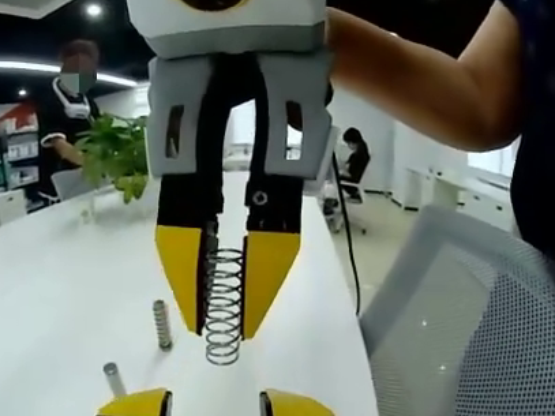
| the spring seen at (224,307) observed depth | 11.2 cm. |
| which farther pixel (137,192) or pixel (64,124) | Pixel (64,124). |
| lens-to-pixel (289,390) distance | 22.0 cm. |
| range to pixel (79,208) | 96.2 cm. |
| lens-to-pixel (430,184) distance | 384.1 cm. |
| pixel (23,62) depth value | 243.4 cm. |
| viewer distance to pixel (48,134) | 111.3 cm. |
